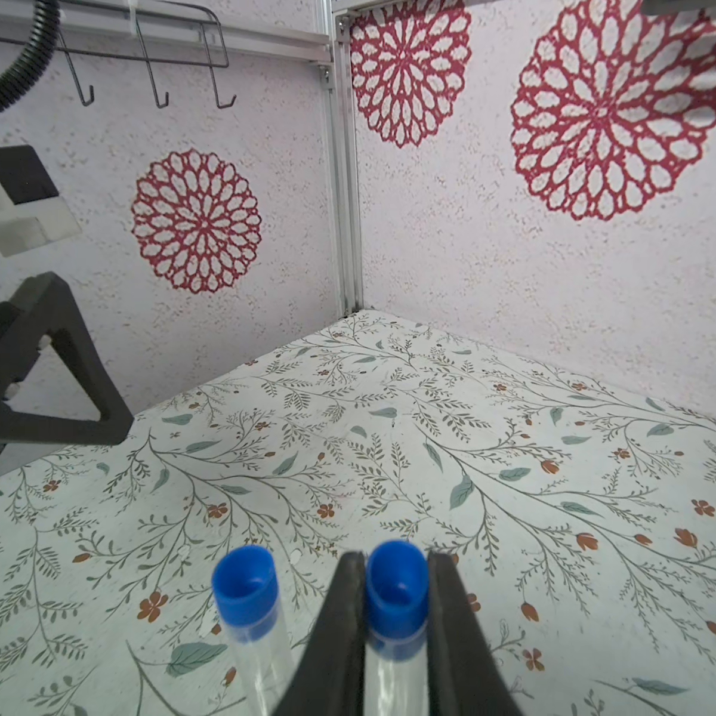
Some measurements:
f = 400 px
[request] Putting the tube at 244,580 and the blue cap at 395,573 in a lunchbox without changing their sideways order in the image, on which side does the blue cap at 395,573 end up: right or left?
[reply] Right.
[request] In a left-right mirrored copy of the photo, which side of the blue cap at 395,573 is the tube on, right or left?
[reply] Right.
